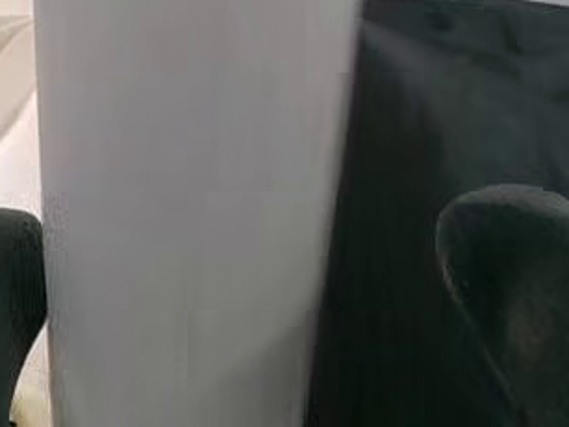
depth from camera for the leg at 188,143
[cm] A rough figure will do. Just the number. 7
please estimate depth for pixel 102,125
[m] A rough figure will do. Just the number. 0.07
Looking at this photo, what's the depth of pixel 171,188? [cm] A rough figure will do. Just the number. 7
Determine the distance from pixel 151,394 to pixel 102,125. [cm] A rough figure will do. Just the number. 3
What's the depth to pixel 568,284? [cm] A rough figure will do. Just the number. 8
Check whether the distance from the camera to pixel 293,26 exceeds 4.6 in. no
